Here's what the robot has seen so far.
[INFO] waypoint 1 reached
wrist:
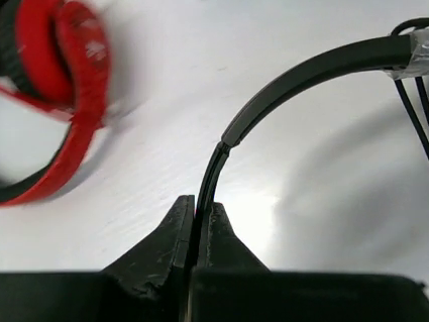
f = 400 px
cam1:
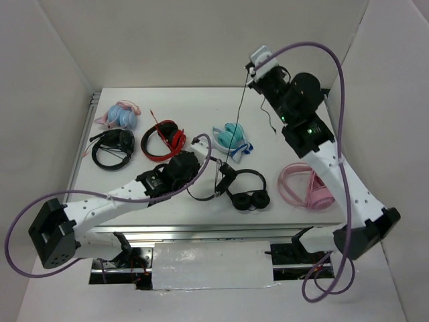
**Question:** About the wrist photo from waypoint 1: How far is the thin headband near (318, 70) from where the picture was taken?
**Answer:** 12 cm

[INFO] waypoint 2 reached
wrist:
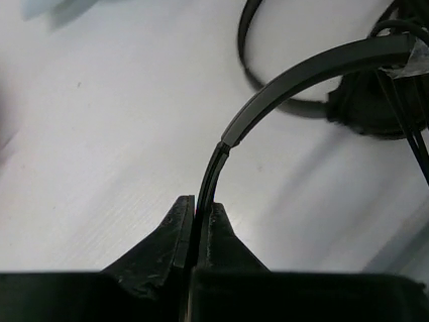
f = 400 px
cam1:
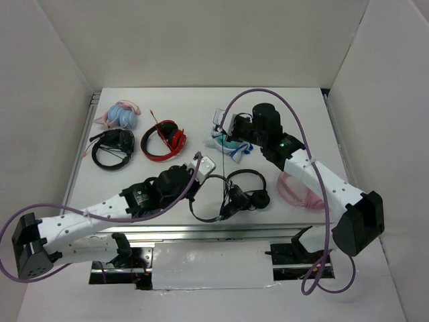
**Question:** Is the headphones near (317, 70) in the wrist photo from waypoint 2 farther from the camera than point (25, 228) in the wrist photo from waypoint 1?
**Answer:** no

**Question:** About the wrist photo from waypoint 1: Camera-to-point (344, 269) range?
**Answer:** 27 cm

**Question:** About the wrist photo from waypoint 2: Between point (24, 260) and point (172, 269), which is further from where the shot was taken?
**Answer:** point (24, 260)

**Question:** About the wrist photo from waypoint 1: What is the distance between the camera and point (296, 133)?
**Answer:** 29 cm

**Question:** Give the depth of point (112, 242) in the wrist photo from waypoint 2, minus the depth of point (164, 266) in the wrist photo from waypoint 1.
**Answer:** 24 cm

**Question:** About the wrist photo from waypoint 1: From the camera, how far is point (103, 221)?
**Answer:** 32 cm

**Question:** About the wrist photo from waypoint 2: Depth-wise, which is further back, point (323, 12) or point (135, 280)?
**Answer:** point (323, 12)

